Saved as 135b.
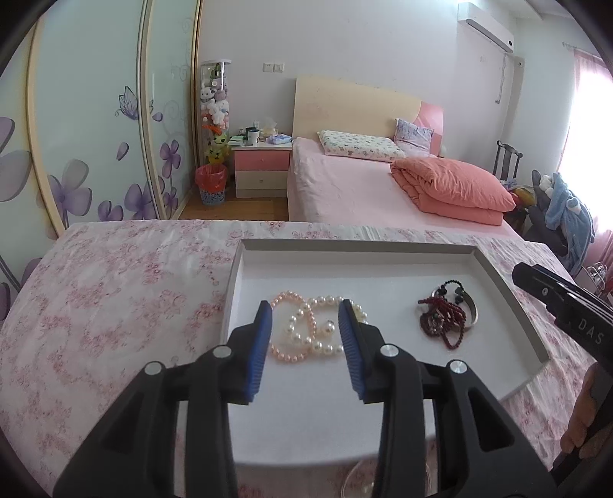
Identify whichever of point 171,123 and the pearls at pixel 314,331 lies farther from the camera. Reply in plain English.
It's point 171,123.
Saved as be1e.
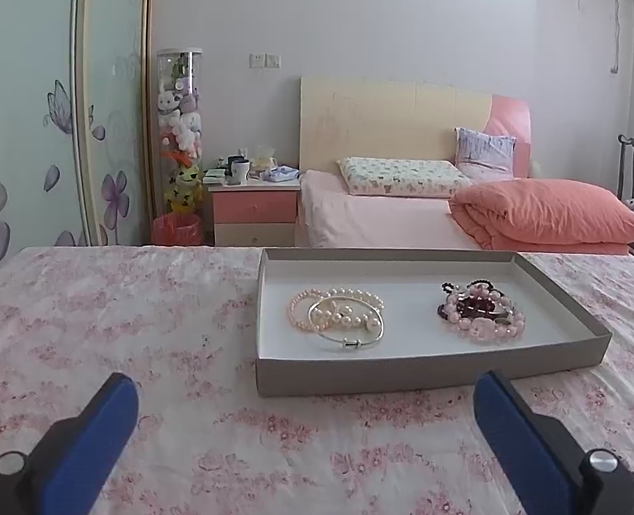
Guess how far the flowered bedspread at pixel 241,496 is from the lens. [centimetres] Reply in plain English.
Looks like 20.5 cm.
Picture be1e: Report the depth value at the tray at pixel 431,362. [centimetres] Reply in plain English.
Approximately 28.4 cm.
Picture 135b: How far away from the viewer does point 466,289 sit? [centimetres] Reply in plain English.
About 25.3 cm from the camera.
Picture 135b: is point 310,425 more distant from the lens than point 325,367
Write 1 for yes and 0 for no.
0
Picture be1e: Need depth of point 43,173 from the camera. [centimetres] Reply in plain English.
Point 43,173 sits about 111.5 cm away.
